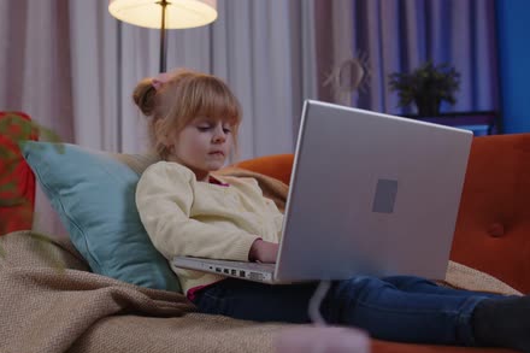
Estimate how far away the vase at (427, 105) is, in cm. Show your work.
Edges: (413, 102), (441, 102)
Actual size: about 9.6 cm
Size in the image = 441 - 413 = 28 px
Focal length: about 710 px
Depth = focal length * actual size / size in the image = 710 * 9.6 / 28 = 243.4 cm
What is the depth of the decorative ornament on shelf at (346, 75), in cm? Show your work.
Edges: (325, 87), (363, 52)
Actual size: about 21.4 cm
Size in the image = sqrt((363 - 325)^2 + (87 - 52)^2) = 52 px
Depth = focal length * actual size / size in the image = 710 * 21.4 / 52 = 292.2 cm
